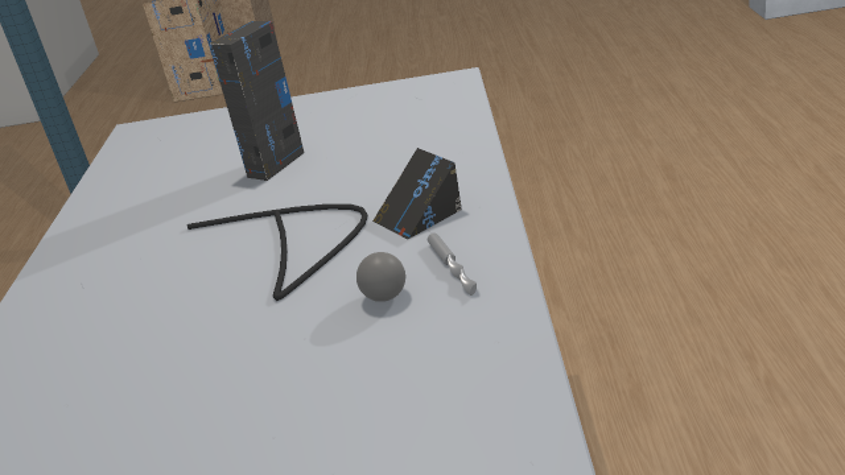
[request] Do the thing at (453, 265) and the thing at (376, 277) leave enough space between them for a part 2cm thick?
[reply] yes
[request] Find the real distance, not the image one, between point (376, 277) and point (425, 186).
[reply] 16cm
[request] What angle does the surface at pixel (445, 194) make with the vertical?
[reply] 1°
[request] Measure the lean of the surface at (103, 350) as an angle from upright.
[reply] 90°
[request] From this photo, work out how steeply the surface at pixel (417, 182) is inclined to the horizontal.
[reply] 37°
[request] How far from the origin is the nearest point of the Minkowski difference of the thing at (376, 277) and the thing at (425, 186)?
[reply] 7cm
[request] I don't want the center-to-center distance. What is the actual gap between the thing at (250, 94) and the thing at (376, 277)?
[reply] 28cm
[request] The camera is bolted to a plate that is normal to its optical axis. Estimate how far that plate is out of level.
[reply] 59°
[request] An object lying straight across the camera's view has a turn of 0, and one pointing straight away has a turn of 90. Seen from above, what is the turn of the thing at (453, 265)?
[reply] 70°
